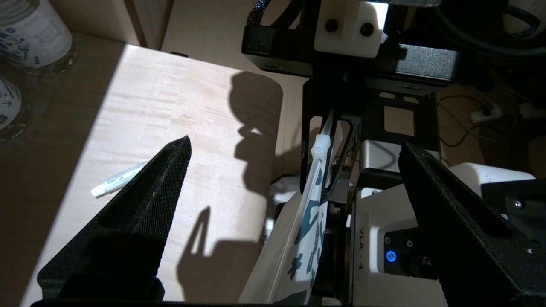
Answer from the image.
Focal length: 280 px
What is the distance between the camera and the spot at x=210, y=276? 11.1 in.
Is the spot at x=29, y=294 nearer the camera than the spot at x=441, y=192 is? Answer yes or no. No.
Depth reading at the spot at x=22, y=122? 11.2 in.
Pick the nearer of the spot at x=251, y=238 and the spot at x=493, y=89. The spot at x=251, y=238.
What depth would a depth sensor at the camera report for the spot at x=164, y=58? 13.7 in.
